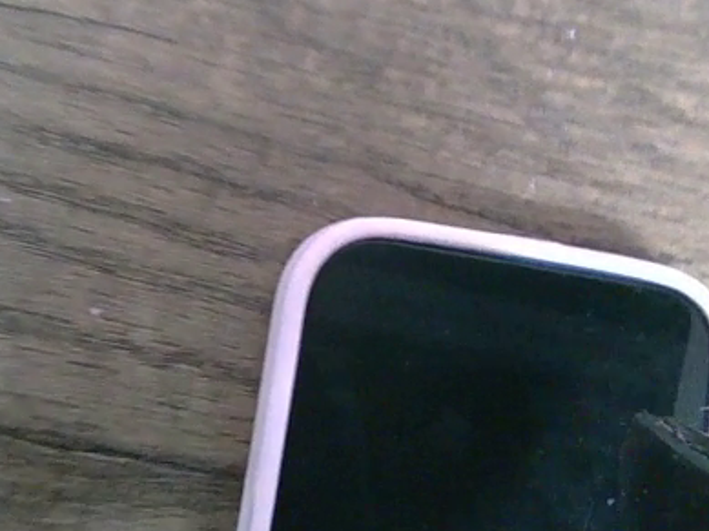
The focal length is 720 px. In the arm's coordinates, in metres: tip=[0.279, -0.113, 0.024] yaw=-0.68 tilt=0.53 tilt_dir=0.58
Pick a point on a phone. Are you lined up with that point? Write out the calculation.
Phone: pixel (480, 453)
Going straight down, the gripper lands at: (278, 446)
Error right in the image ≈ 0.032 m
Error up in the image ≈ -0.003 m
Image right, in the arm's axes = (cos(yaw), sin(yaw)) = (cos(-0.68), sin(-0.68)) = (0.778, -0.629)
Image up, in the arm's axes = (-sin(yaw), cos(yaw)) = (0.629, 0.778)
Move = error right × image right + error up × image up = 0.032 × (0.778, -0.629) + (-0.003) × (0.629, 0.778) = (0.023, -0.022) m
Goal = tip + move = (0.279, -0.113) + (0.023, -0.022) = (0.302, -0.135) m
Distance to move = √(0.023² + (-0.022)²) = 0.032 m
Lined up (within 0.02 m)? 0.032 ≥ 0.02, so no
